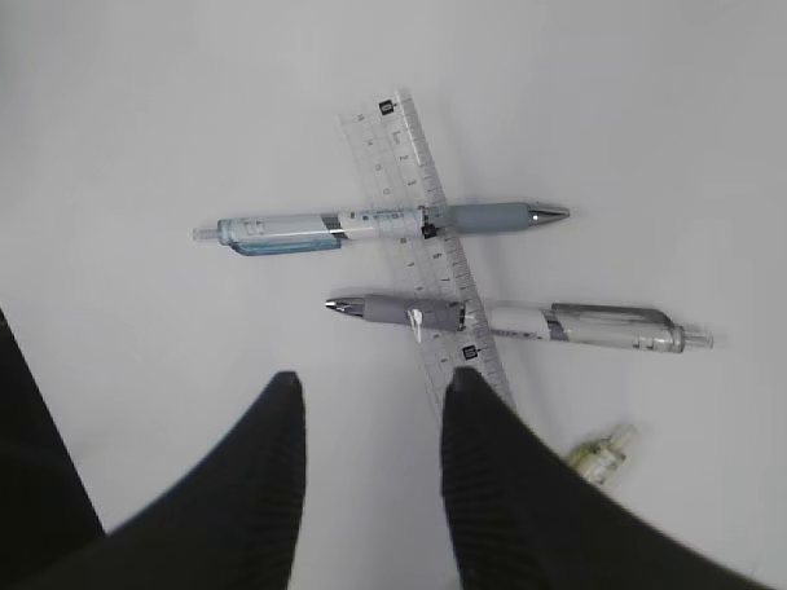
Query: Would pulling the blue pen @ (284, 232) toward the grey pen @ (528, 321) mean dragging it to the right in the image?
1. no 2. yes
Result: 2. yes
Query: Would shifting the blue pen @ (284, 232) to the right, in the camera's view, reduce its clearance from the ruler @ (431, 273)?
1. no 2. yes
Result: 2. yes
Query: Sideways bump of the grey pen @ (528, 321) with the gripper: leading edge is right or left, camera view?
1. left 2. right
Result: 2. right
